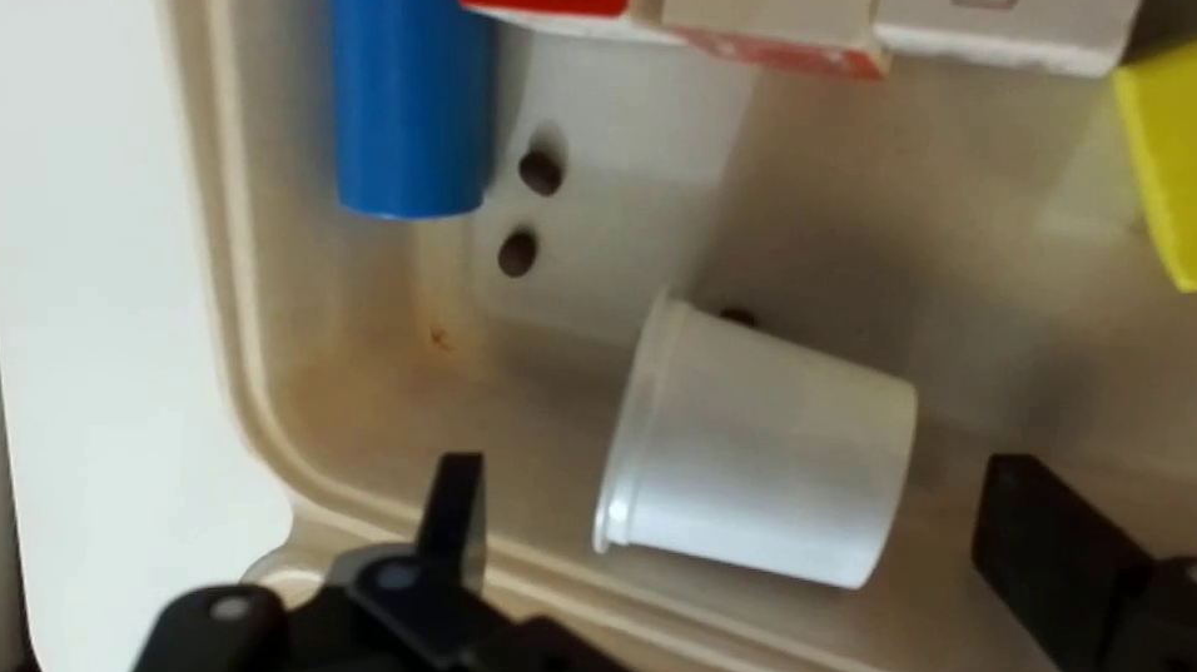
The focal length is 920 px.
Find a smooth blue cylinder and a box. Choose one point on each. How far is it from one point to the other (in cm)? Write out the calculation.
Smooth blue cylinder: pixel (412, 44), depth ≈ 16.6 cm
Box: pixel (768, 4), depth ≈ 12.8 cm
Gap in the image plane ≈ 5.6 cm
Depth gap = 16.6 − 12.8 = 3.8 cm
Distance = √(gap in the image plane² + depth gap²) = √(5.6² + 3.8²) = 6.8 cm
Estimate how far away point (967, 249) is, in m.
0.157
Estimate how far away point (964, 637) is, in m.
0.157
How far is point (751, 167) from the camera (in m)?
0.168
